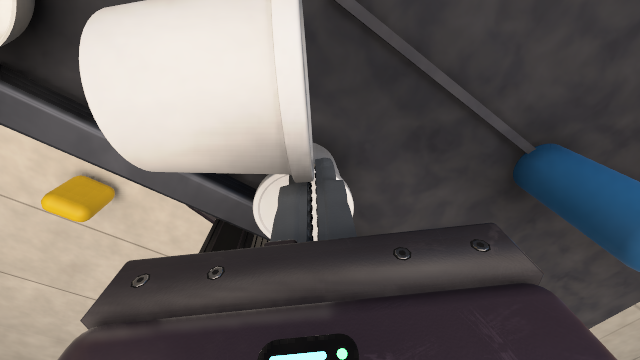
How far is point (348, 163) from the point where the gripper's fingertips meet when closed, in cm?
17.7

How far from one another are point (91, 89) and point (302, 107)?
0.076m

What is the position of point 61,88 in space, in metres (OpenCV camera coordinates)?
(-0.276, -0.098, 0.279)

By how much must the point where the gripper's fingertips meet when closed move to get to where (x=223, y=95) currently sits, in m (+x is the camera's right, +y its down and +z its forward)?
(-0.029, -0.025, -0.073)

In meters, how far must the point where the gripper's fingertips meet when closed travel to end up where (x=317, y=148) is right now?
0.143

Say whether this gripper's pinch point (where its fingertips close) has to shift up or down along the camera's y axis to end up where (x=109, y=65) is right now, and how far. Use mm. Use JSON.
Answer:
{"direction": "up", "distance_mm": 36}

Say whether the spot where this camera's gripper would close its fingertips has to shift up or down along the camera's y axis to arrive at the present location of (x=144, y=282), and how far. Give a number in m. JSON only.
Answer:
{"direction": "down", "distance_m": 0.032}

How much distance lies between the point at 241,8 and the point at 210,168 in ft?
0.211

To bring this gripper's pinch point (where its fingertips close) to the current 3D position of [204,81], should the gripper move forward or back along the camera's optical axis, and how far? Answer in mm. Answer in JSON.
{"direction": "back", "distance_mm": 74}

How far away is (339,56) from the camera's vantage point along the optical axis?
273mm

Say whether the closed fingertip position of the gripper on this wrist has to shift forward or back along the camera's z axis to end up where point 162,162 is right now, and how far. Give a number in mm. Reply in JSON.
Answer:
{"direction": "back", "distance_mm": 52}

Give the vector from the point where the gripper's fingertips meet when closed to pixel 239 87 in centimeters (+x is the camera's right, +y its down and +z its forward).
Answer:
(-2.3, -2.7, -7.5)

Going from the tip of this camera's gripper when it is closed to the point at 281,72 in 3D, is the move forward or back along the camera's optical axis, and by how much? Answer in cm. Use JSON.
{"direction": "back", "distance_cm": 8.0}

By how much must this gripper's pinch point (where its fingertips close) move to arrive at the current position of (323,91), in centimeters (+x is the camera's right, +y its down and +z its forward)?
(0.8, -9.4, 12.6)

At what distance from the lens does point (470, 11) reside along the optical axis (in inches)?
10.11

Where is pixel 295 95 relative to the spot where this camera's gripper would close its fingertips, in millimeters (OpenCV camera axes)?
(-4, -23, -78)

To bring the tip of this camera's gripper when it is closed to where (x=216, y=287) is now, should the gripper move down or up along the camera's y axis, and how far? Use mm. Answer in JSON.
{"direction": "down", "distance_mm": 32}

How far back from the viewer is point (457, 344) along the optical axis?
0.159 feet

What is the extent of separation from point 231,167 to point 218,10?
59 millimetres

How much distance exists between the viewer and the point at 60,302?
1.655 metres
